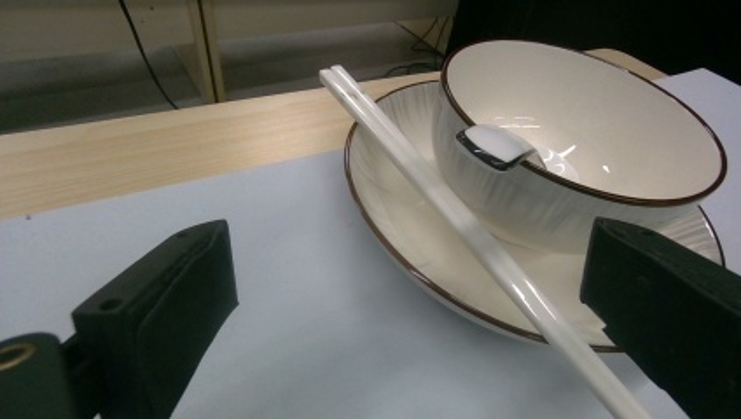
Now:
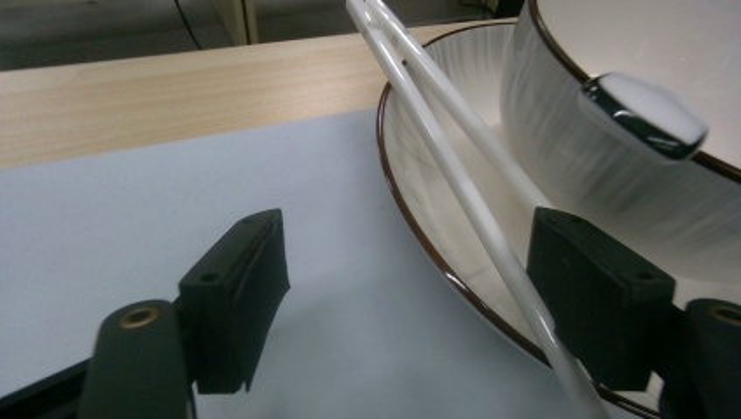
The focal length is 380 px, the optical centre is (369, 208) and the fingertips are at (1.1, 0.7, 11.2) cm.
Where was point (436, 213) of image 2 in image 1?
[393, 225]
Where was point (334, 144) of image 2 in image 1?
[304, 180]
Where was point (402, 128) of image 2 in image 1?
[364, 163]
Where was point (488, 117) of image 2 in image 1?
[426, 154]
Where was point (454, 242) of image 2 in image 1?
[410, 248]
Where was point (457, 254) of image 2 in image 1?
[410, 251]
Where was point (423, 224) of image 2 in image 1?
[384, 232]
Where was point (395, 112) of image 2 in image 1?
[357, 151]
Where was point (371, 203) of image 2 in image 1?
[342, 221]
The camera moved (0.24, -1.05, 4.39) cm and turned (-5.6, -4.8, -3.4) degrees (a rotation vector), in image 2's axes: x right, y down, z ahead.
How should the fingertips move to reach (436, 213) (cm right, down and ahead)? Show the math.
Same point in image 1: (393, 225)
Lens distortion: small
Corrected for the turn = (393, 225) rotated by (5.6, 4.8, 3.4) degrees = (425, 190)
Parallax in y = 190 − 213 = -23 px
Pixels from centre = 190 − 208 = -18 px
Depth = (focal length × move down − pixels from centre × move ahead) / parallax = (380 × (-1.05) − (-18) × 4.39) / (-23) = (-399 − (-79.02)) / (-23) = -319.98 / (-23) = 13.9 cm
Right of the camera = (x − centre x) × depth / focal length = (436 − 369) × 13.9 / 380 = 2.5 cm
Down from the camera = (y − centre y) × depth / focal length = (213 − 208) × 13.9 / 380 = 0.2 cm
Offset = (right, down, depth) − fingertips = (2.5, 0.2, 13.9) − (1.1, 0.7, 11.2) = (1.4, -0.5, 2.7) cm
Would closing now pinch that exact spot? no
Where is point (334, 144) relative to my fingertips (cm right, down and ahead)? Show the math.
Same point in image 1: (304, 180)
Lens distortion: small
Corrected for the turn = (304, 180) rotated by (5.6, 4.8, 3.4) degrees = (339, 140)
Parallax in x = 339 − 334 = 5 px, too small to triangulate
Depth ≈ 16.5 cm
Right of the camera = (x − centre x) × depth / focal length = (334 − 369) × 16.5 / 380 = -1.5 cm
Down from the camera = (y − centre y) × depth / focal length = (144 − 208) × 16.5 / 380 = -2.8 cm
Offset = (right, down, depth) − fingertips = (-1.5, -2.8, 16.5) − (1.1, 0.7, 11.2) = (-2.6, -3.5, 5.3) cm
Would closing now pinch that exact spot? no
